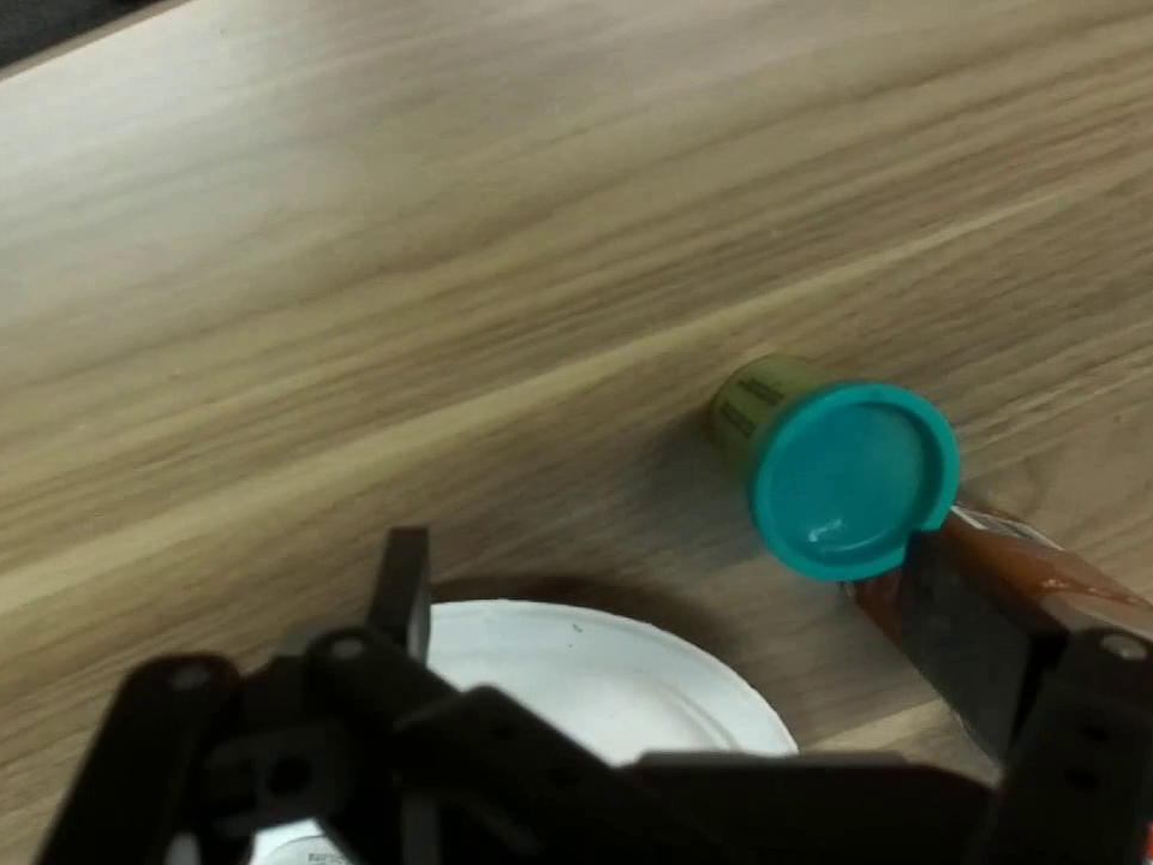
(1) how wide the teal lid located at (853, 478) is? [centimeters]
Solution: 5.2
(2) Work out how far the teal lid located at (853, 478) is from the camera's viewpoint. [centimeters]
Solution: 21.7
